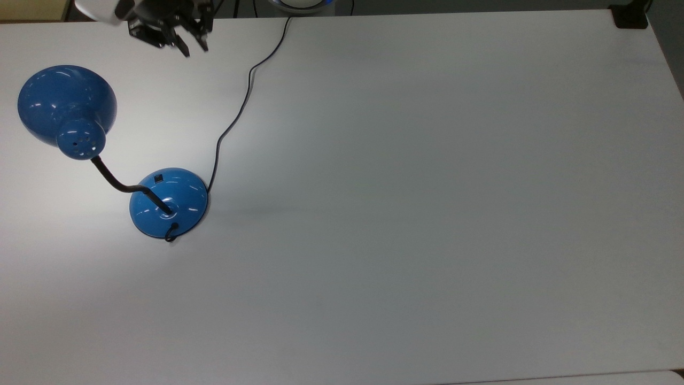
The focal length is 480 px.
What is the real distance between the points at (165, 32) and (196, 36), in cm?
4.8
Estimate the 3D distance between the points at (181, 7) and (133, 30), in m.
0.083
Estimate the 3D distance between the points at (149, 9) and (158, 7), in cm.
1.3
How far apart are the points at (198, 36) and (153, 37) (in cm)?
6.7
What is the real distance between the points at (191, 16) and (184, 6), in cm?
4.3
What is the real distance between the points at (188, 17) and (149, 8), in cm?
7.5
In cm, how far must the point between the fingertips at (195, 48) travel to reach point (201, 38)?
3.5
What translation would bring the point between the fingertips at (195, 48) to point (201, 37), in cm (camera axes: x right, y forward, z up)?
1.8, -3.0, 0.8
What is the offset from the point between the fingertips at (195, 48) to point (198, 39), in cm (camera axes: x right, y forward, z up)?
1.5, -3.4, 0.4
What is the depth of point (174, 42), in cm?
75.1
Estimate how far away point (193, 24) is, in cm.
72.9
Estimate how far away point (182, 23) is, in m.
0.710
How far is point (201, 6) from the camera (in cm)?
70.4
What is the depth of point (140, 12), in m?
0.651
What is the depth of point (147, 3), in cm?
63.3
